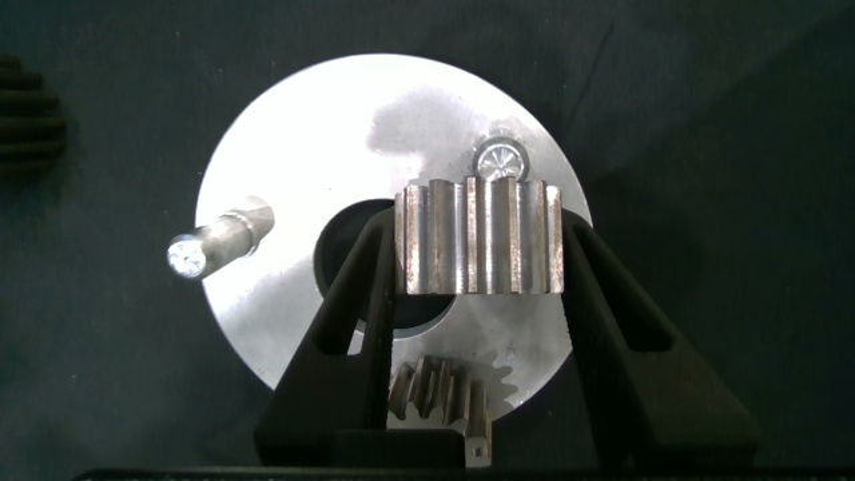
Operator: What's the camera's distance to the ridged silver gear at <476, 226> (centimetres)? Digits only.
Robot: 10.1
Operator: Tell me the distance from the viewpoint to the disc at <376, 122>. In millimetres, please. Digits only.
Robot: 134
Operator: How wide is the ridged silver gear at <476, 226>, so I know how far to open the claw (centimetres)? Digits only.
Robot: 2.7
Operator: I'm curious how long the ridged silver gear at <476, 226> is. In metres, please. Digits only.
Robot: 0.038
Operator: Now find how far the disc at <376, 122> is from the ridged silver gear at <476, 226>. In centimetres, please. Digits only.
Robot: 5.5
